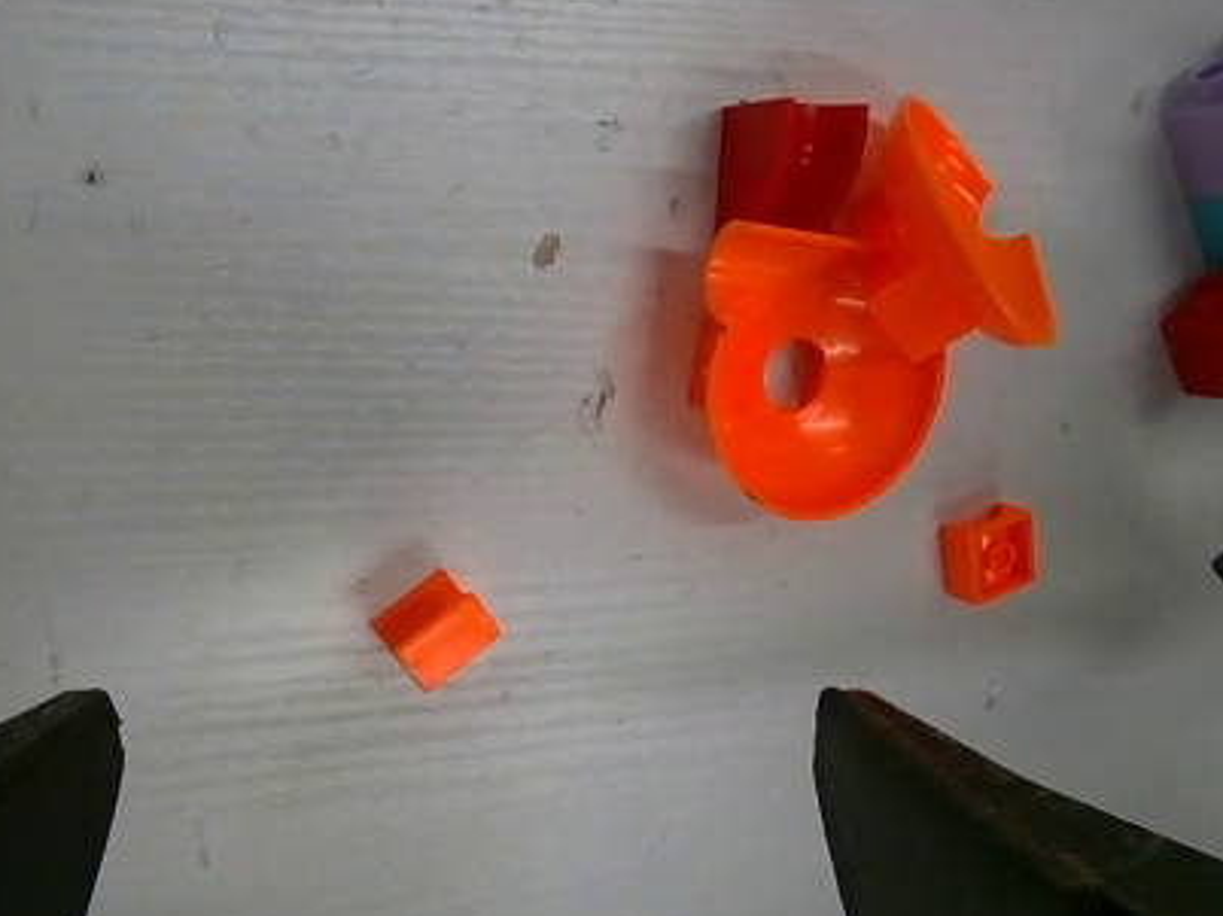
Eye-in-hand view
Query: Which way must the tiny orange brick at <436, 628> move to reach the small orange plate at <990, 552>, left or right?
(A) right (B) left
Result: A
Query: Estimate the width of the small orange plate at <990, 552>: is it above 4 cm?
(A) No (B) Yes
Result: A
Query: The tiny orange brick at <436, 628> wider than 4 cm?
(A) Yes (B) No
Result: B
